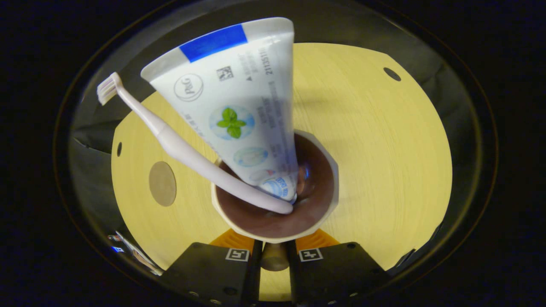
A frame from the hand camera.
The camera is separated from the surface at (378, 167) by 0.164 meters.
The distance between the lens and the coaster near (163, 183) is 0.192 meters.
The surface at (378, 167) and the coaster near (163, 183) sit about 0.368 meters from each other.
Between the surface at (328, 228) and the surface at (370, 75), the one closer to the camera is the surface at (328, 228).
